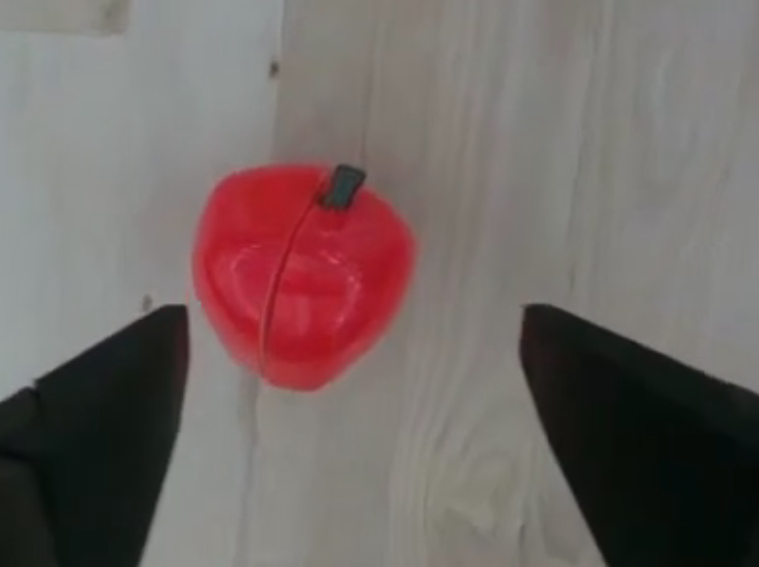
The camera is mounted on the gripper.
The horizontal offset in the image from the tool tip to the red round fruit is 1.0 centimeters left.
The red round fruit lies ahead of the gripper tips, along the gripper axis, by 4.4 centimeters.
